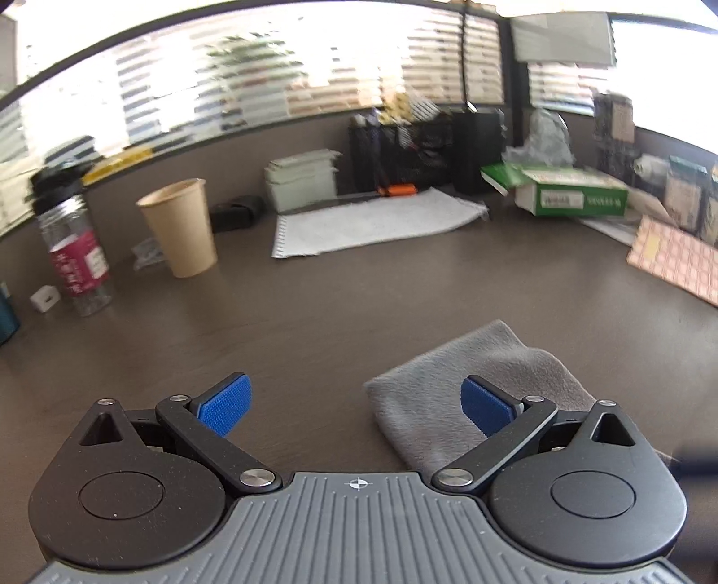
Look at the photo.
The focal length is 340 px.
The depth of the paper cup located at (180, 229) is 12.1 inches.
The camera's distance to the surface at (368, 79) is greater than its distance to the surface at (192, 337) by 9.1 inches.
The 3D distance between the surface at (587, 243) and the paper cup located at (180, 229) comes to 16.9 inches.
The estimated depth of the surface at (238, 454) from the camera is 2.7 inches.
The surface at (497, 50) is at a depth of 20.9 inches.
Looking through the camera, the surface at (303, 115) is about 18.2 inches away.
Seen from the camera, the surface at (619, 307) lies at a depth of 8.3 inches.
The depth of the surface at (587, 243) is 11.7 inches.
